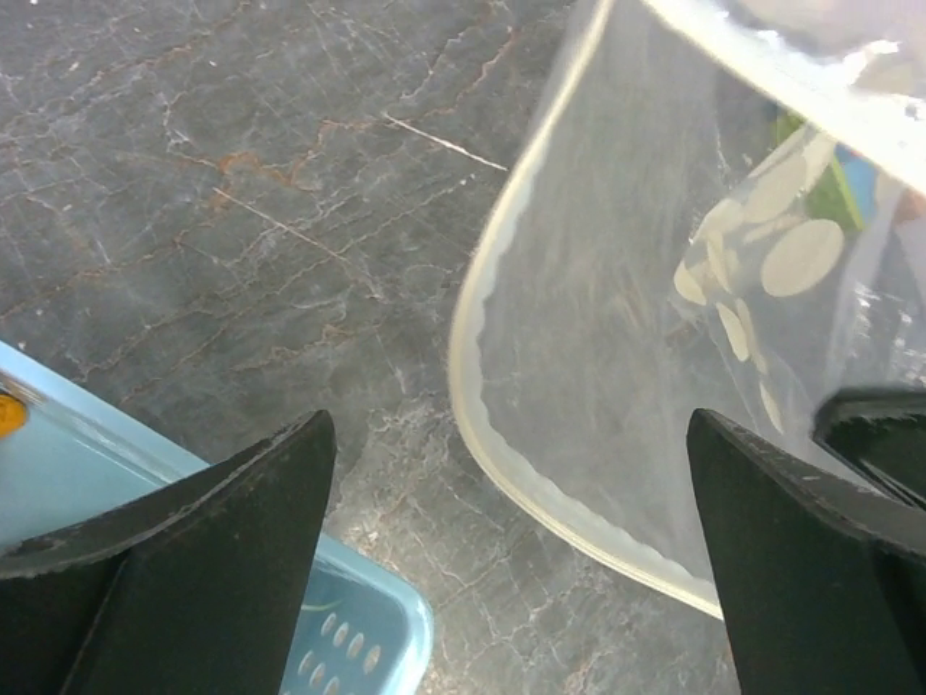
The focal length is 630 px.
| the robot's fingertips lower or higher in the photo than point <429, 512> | higher |
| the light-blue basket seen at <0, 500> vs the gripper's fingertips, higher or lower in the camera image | lower |
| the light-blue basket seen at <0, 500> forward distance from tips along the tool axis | 1.3 cm |
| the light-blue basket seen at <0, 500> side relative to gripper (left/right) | left |
